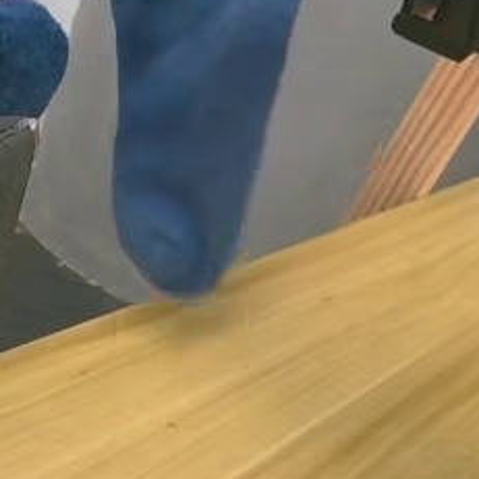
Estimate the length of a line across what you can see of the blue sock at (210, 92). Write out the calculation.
Physical size ≈ 7.4 cm
Edge pixels: (119, 92), (274, 92)
Size in pixels = 274 - 119 = 155 px
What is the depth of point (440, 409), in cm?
45.8
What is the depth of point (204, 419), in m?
0.41
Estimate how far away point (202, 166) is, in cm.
39.6
